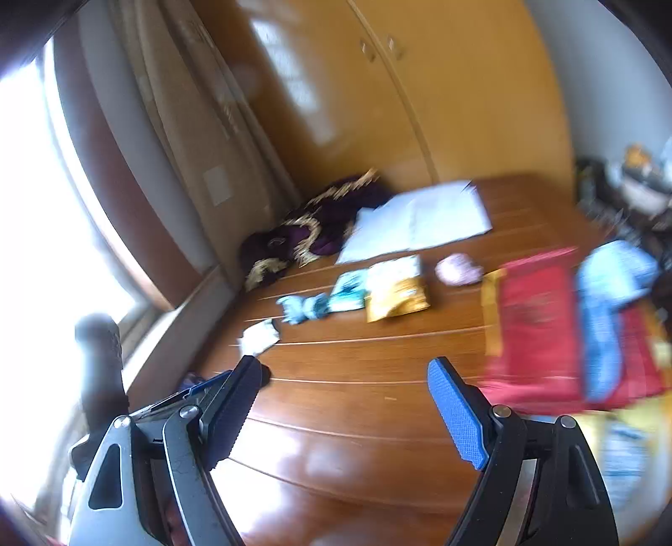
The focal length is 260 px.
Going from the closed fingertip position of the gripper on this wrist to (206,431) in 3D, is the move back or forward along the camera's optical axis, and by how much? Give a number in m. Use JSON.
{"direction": "back", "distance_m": 0.067}

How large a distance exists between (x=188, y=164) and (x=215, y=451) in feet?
1.931

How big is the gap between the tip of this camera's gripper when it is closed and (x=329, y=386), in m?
0.186

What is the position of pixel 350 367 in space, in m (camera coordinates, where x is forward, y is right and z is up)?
(0.306, 0.010, -0.095)

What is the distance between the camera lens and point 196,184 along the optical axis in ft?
1.552

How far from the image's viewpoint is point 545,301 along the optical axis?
0.527ft

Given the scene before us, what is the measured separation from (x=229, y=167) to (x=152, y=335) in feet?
1.413

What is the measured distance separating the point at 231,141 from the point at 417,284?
57.1 centimetres

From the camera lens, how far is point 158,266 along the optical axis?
0.438m

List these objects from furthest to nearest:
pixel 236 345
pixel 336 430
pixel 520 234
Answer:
pixel 236 345 > pixel 520 234 > pixel 336 430

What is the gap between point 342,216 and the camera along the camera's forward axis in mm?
607

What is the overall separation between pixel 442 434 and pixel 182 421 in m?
0.216

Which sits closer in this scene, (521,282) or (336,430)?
(521,282)

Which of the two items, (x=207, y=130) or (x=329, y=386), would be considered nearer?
(x=329, y=386)

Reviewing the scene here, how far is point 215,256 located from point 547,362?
63.2 cm

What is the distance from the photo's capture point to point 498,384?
0.142 m

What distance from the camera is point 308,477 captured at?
20.9 cm

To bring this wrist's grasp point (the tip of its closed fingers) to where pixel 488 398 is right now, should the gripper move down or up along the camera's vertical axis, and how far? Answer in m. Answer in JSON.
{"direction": "down", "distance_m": 0.038}

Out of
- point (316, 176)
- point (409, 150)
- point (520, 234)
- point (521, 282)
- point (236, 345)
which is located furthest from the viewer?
point (316, 176)

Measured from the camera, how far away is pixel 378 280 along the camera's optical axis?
14.87 inches

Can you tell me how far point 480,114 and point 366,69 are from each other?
0.993 ft

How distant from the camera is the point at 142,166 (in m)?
0.392

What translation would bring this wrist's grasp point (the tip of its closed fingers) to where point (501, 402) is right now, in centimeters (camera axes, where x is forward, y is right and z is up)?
(0.5, 10.3, -3.8)

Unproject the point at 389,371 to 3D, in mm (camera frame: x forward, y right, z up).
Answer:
(277, 54, -93)

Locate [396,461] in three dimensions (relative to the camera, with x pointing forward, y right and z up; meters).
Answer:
(0.194, 0.050, -0.157)

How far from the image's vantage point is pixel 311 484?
0.203 m
